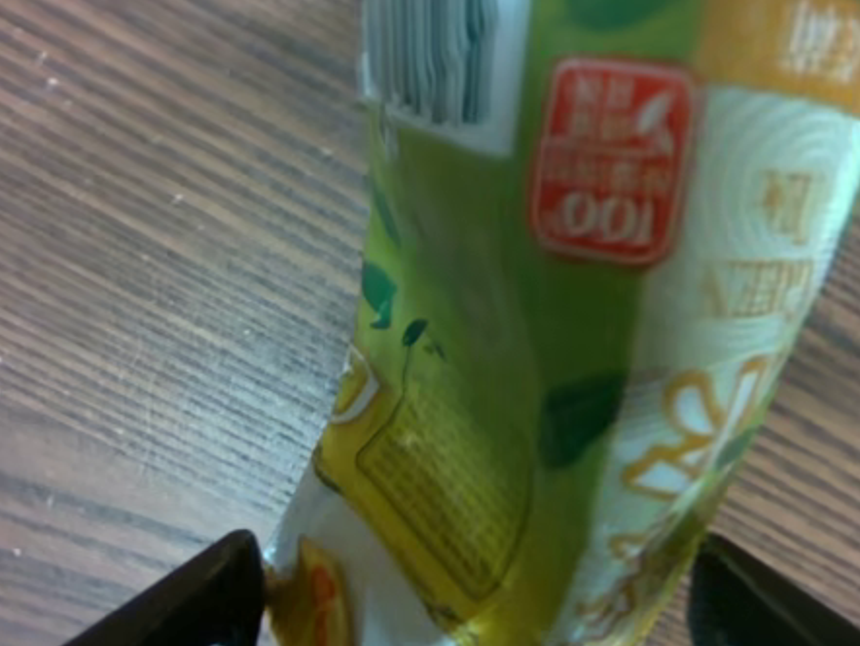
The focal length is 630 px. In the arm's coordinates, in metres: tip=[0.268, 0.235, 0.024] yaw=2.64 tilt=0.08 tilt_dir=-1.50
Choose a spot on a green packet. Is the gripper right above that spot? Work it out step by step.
Green packet: pixel (631, 133)
Spot straight below the gripper: (471, 567)
Offset right in the image ≈ 0.014 m
Offset up in the image ≈ 0.064 m
Image right, in the arm's axes = (cos(yaw), sin(yaw)) = (cos(2.64), sin(2.64)) = (-0.877, 0.481)
Image up, in the arm's axes = (-sin(yaw), cos(yaw)) = (-0.481, -0.877)
Move = offset right × image right + offset up × image up = 0.014 × (-0.877, 0.481) + 0.064 × (-0.481, -0.877) = (-0.043, -0.049) m
Goal = tip + move = (0.268, 0.235) + (-0.043, -0.049) = (0.225, 0.186) m
Distance to move = √((-0.043)² + (-0.049)²) = 0.065 m
Lined up (within 0.02 m)? 0.065 ≥ 0.02, so no
